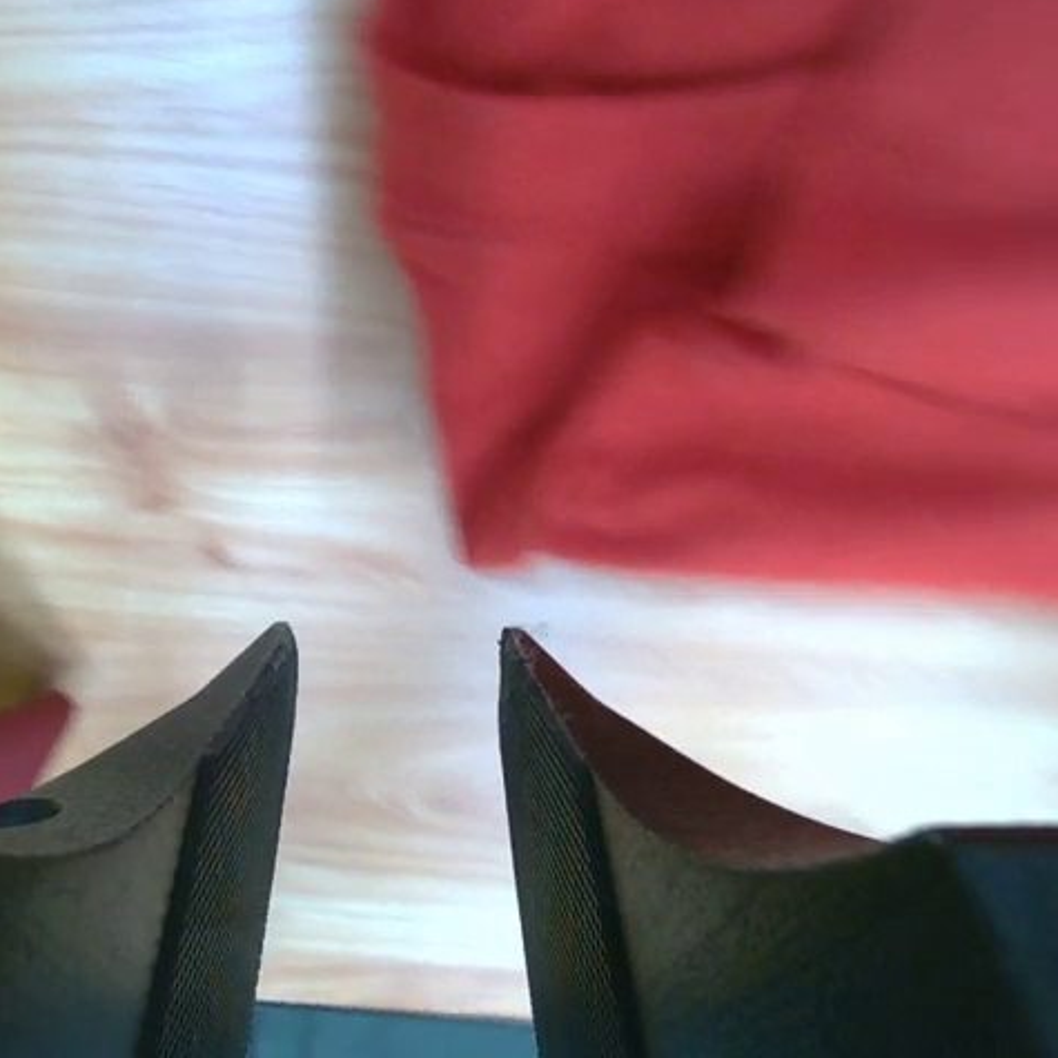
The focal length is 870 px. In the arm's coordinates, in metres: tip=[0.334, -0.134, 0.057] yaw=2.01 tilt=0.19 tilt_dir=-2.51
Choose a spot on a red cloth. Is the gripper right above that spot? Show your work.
Red cloth: pixel (751, 250)
Spot straight below the gripper: (407, 484)
Offset right in the picture ≈ 0.056 m
Offset up in the picture ≈ 0.058 m
Picture right, in the arm's axes = (cos(yaw), sin(yaw)) = (cos(2.01), sin(2.01)) = (-0.425, 0.905)
Picture up, in the arm's axes = (-sin(yaw), cos(yaw)) = (-0.905, -0.425)
Move = offset right × picture right + offset up × picture up = 0.056 × (-0.425, 0.905) + 0.058 × (-0.905, -0.425) = (-0.076, 0.026) m
Target = tip + move = (0.334, -0.134) + (-0.076, 0.026) = (0.258, -0.108) m
Length of the move = √((-0.076)² + 0.026²) = 0.080 m
Lined up (within 0.02 m)? 0.080 ≥ 0.02, so no
